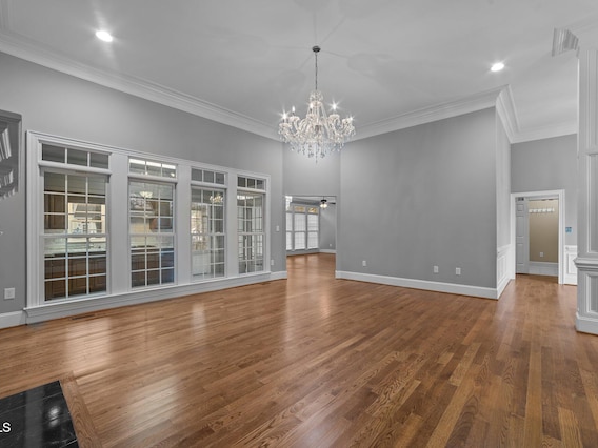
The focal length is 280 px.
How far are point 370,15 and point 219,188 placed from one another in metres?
3.92

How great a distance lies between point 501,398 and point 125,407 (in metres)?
2.61

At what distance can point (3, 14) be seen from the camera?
3.19m

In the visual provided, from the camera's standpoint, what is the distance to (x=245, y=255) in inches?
249

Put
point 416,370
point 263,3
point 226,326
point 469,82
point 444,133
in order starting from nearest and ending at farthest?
point 416,370 < point 263,3 < point 226,326 < point 469,82 < point 444,133

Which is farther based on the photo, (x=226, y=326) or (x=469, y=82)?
(x=469, y=82)

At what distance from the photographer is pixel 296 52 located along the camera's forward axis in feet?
12.3

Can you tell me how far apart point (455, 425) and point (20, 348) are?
13.0 ft

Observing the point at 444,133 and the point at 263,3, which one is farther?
the point at 444,133

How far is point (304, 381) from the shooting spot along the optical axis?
7.38ft

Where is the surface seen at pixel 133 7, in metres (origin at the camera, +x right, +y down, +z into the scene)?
(-1.73, -2.26, 3.06)

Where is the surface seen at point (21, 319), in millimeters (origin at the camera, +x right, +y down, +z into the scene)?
(-3445, 1186, 3721)

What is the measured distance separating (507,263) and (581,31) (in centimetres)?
453

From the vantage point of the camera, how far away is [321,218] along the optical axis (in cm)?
1455

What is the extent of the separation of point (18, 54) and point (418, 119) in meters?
6.14

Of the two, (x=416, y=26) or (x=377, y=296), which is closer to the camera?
(x=416, y=26)

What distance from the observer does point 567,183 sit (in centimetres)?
581

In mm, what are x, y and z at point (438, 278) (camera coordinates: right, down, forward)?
(2663, 1032, 5296)

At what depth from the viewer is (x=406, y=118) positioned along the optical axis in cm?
569

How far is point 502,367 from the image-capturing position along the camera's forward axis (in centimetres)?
239

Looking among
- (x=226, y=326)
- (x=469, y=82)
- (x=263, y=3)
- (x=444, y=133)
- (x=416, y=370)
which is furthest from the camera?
(x=444, y=133)

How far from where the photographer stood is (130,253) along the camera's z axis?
15.1 ft

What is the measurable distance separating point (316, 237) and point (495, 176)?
33.4 ft
